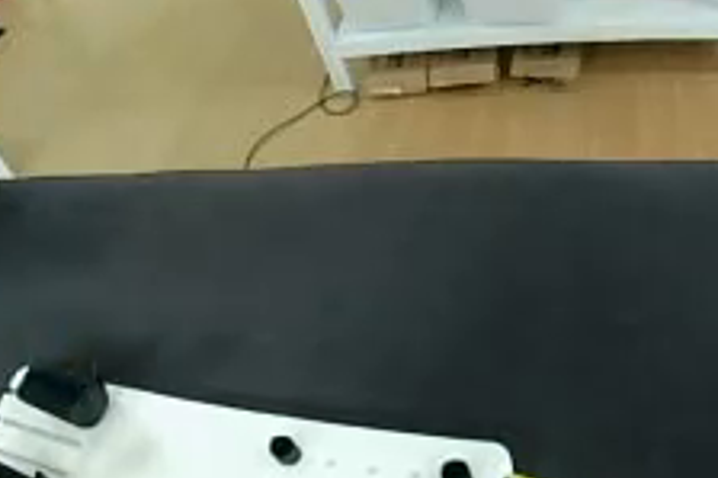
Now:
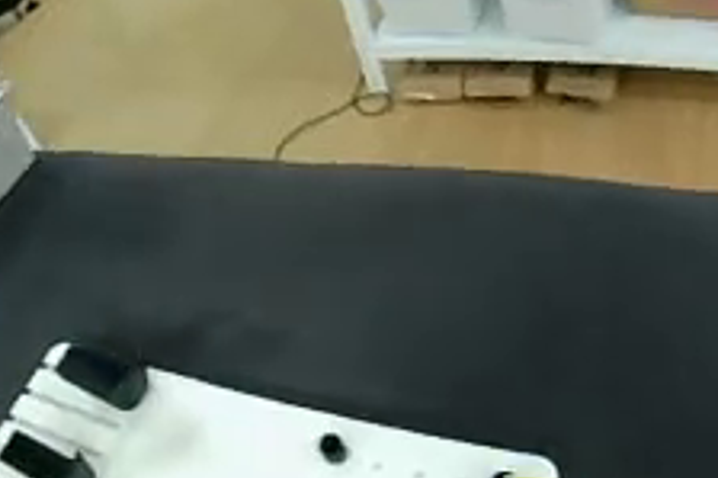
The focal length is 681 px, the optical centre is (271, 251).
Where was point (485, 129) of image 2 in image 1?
[452, 118]
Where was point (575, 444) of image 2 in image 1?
[541, 429]
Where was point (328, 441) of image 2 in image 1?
[279, 442]
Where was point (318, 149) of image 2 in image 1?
[288, 152]
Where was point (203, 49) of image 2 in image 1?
[169, 63]
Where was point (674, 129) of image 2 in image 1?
[643, 103]
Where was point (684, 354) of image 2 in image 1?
[637, 328]
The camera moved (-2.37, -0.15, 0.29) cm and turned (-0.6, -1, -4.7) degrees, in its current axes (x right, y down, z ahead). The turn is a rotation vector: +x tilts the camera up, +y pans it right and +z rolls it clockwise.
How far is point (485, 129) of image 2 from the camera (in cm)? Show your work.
In image 1: (452, 118)
Lens distortion: too large to triangulate
Depth: about 158.1 cm
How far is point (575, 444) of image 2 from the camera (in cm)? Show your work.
In image 1: (541, 429)
Lens distortion: too large to triangulate
Depth: about 26.8 cm
